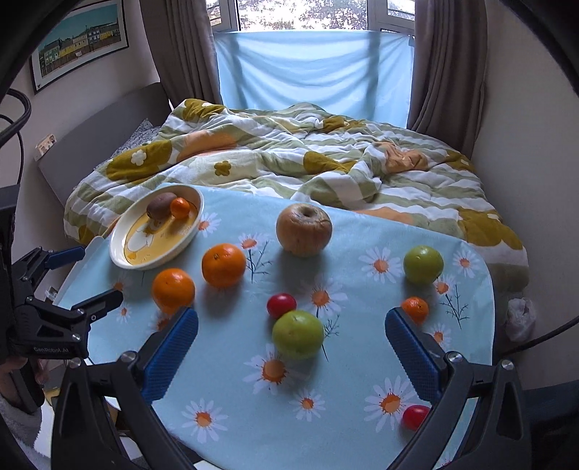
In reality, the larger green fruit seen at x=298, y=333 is 51 mm wide.
